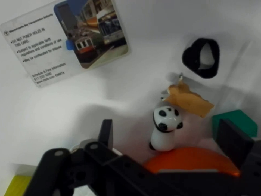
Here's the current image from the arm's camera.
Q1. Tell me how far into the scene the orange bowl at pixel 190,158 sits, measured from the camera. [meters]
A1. 0.191 m.

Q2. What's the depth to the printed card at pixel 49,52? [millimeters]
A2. 157 mm.

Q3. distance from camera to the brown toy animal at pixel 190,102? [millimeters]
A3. 170 mm.

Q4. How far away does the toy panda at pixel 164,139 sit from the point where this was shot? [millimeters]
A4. 187 mm.

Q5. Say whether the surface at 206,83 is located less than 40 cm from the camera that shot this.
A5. Yes.

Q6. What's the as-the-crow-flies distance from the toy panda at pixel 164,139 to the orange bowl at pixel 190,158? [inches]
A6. 1.2 in.

